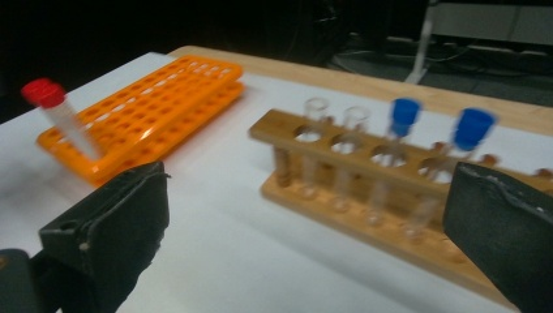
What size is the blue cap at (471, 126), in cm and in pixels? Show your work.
Physical size ≈ 2.2 cm
Edges: (458, 147), (482, 110)
Size in the image = √((482 - 458)² + (147 - 110)²) = 44 px
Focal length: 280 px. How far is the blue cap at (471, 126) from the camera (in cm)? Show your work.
Depth = focal length × physical size / size in the image = 280 × 2.2 / 44 = 14.0 cm
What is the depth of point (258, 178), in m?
0.303
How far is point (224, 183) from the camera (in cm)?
30.2
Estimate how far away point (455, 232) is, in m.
0.082
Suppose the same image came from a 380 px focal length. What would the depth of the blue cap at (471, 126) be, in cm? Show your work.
Depth = focal length × physical size / size in the image = 380 × 2.2 / 44 = 19.0 cm
